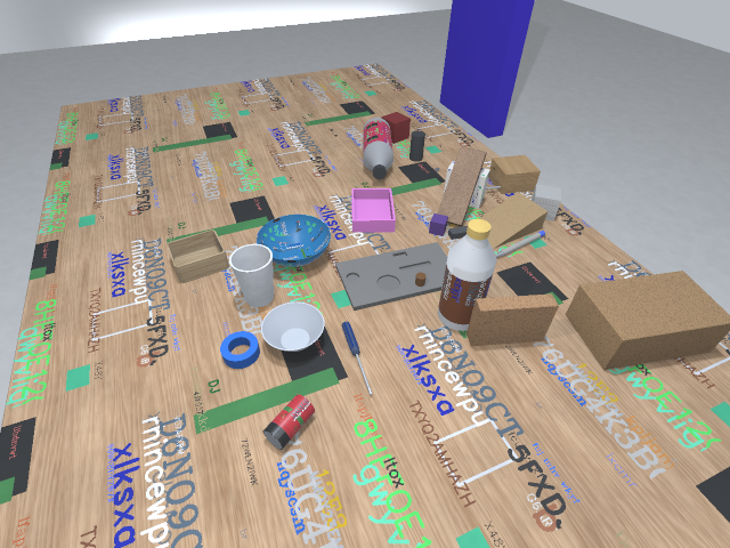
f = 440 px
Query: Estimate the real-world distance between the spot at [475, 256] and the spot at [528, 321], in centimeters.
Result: 13.3
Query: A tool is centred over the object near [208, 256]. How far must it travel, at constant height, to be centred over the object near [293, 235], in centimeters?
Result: 17.2
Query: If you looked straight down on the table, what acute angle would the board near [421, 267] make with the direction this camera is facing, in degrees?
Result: 72
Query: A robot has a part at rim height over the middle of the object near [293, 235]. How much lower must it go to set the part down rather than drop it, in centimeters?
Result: 4.3
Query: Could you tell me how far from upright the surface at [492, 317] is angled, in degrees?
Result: 0
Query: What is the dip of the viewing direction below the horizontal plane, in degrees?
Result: 43
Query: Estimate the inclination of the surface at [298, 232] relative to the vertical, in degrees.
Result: 45
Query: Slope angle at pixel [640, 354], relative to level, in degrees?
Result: 90
